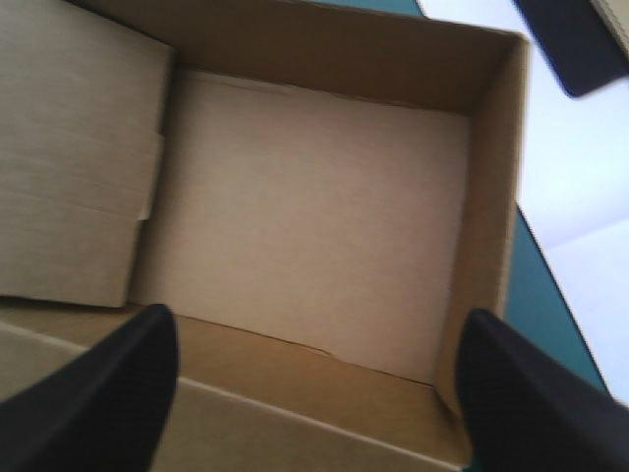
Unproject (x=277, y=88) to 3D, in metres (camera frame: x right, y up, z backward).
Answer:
(-0.026, 0.090, -0.354)

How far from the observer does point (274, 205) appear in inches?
13.38

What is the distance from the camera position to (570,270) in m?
0.314

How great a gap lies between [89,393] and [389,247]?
258mm

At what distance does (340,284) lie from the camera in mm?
324

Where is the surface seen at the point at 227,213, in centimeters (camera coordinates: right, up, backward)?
(-6.1, 0.0, -34.4)

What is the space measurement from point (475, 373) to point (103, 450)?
7.7 centimetres

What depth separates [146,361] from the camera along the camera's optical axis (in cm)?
10.1

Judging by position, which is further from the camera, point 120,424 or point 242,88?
point 242,88

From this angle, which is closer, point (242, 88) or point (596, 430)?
point (596, 430)

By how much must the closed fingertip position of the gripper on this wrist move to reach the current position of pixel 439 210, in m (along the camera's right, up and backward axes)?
(0.082, 0.034, -0.198)

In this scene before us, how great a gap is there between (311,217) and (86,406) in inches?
10.27

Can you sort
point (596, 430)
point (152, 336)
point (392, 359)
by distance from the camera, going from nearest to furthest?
point (596, 430)
point (152, 336)
point (392, 359)

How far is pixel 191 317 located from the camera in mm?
335

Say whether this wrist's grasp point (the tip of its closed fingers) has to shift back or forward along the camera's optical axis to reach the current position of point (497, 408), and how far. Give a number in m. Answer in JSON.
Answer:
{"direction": "back", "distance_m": 0.023}

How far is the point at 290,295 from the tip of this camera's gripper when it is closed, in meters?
0.207

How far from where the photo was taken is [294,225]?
335 millimetres

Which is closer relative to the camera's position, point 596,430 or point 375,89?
point 596,430

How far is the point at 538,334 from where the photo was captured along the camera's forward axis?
309mm

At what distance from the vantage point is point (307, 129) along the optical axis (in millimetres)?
345

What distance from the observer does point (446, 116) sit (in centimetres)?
33.1

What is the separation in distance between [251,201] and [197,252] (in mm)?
53

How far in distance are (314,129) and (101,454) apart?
283mm

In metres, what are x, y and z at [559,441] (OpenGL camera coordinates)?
(0.038, -0.035, -0.076)

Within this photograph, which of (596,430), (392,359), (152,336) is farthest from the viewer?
(392,359)

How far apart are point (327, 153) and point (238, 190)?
0.069 metres

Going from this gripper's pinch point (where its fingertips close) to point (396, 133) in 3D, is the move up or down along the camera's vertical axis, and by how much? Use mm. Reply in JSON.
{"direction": "up", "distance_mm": 87}
